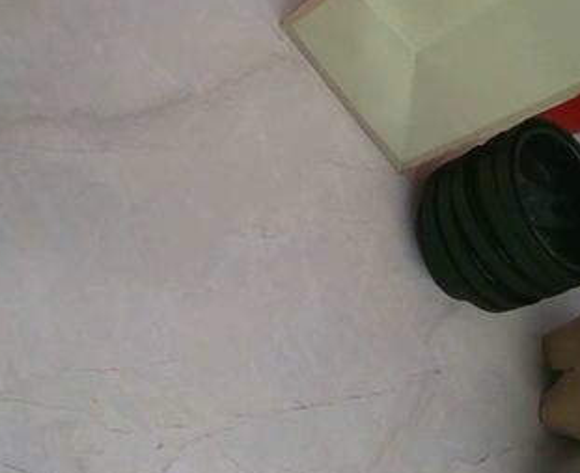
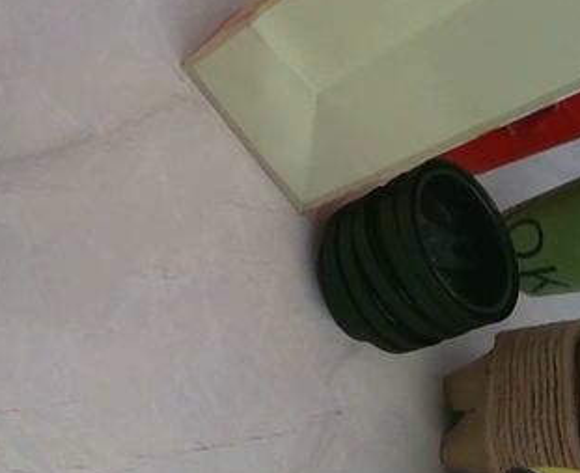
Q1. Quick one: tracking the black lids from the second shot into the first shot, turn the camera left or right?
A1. right

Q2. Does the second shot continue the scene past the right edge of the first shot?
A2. yes

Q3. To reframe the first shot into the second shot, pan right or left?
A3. right

